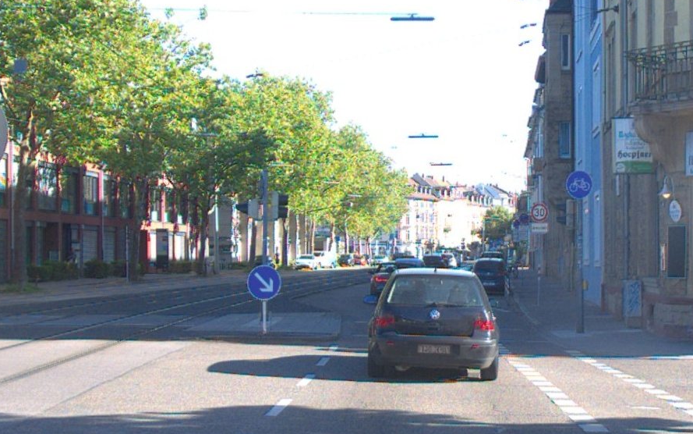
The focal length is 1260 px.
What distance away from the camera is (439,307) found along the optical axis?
1542 centimetres

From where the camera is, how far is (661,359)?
2029 cm

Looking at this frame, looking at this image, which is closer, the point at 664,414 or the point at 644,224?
the point at 664,414

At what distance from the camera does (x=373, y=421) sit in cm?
1192

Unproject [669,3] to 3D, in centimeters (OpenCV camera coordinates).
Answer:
(631, -399, 2430)

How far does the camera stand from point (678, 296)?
78.9 ft

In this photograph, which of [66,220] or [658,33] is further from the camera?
[66,220]

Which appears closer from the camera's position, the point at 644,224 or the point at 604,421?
the point at 604,421

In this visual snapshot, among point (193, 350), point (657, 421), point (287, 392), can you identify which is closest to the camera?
point (657, 421)

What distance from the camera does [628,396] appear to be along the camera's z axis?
14.5 m

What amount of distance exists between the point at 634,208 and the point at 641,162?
228 inches

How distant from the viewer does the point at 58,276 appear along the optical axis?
68.8 m

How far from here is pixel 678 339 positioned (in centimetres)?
2366

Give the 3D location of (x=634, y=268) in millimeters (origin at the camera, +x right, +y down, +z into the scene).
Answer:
(7086, 1186, 30521)

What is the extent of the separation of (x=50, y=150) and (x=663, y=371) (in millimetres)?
47944

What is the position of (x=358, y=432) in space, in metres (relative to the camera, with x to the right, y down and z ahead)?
(0.11, 1.85, 11.39)

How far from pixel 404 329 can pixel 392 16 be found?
33.5 meters

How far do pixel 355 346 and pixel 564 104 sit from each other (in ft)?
110

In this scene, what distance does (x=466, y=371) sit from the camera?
50.5 ft

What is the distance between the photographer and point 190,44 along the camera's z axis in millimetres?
69510

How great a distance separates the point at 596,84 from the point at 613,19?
20.0 ft

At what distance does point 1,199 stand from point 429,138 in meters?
22.8

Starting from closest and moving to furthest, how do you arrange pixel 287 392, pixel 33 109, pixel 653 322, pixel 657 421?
1. pixel 657 421
2. pixel 287 392
3. pixel 653 322
4. pixel 33 109
